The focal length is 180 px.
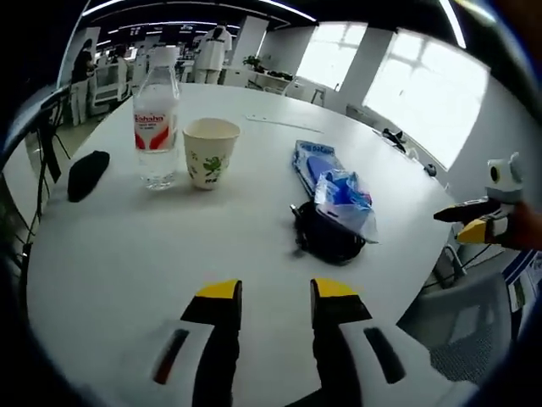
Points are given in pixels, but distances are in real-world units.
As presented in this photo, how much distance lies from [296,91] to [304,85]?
507 mm

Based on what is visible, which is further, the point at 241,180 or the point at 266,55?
the point at 266,55

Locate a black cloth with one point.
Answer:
[87, 173]

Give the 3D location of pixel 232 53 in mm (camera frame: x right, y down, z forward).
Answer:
(-1313, -4367, 3791)

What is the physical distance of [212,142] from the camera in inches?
6.93

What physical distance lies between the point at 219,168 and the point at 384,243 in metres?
0.290

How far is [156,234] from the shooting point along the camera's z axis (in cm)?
16.0

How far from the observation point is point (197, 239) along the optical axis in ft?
0.578

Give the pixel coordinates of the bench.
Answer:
(127, 262)

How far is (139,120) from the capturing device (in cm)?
12.5

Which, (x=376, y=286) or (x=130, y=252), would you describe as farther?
(x=376, y=286)

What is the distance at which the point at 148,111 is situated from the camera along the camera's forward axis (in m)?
0.123

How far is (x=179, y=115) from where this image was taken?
38.3 centimetres

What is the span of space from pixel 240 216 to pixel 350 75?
11.706ft

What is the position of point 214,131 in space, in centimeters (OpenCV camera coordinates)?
(-8.3, -9.4, 21.6)

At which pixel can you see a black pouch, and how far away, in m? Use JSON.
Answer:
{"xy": [326, 236], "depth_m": 0.211}

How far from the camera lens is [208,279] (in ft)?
0.493

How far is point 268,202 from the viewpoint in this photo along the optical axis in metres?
0.252

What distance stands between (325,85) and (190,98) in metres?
3.619
